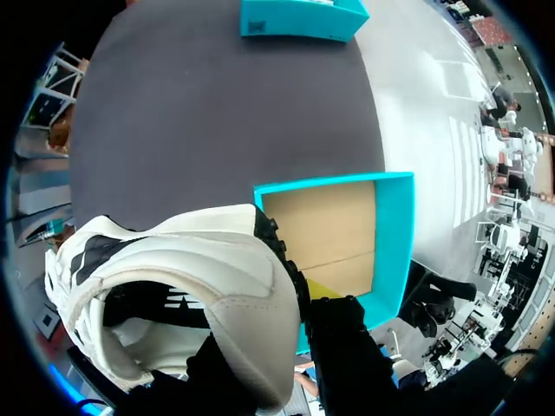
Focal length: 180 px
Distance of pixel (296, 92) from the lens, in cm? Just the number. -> 35.0
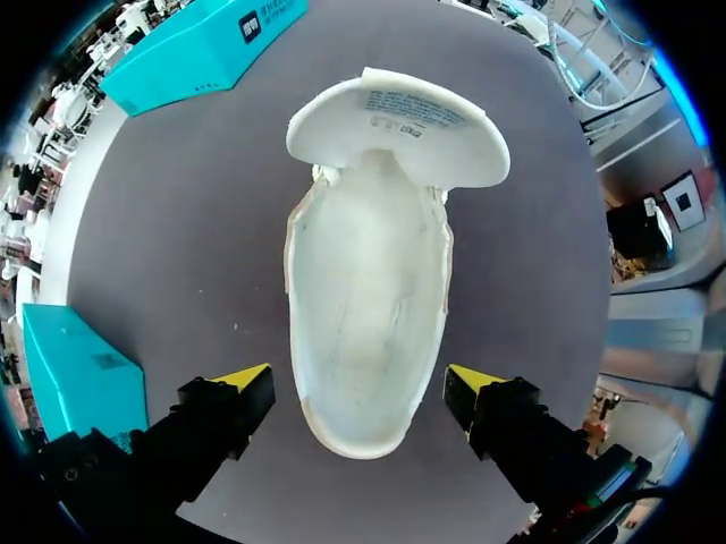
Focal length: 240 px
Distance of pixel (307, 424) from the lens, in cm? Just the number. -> 19.7
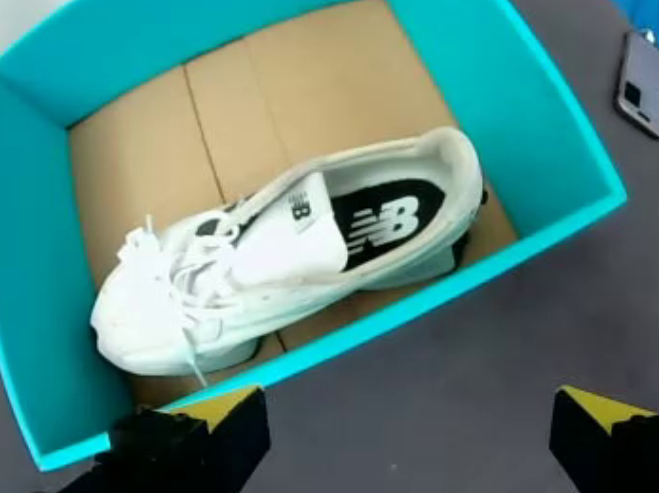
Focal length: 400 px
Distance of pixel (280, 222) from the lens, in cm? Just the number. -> 21.5
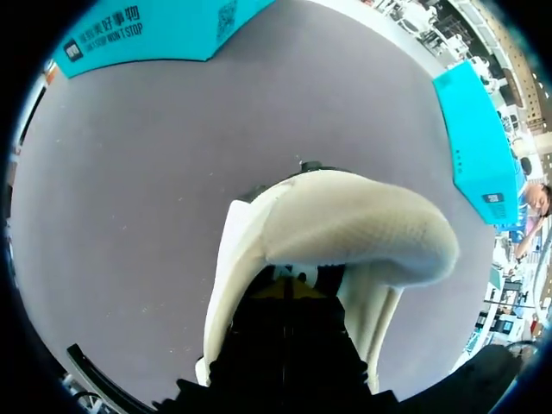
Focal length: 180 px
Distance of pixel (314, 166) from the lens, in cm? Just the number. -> 14.9
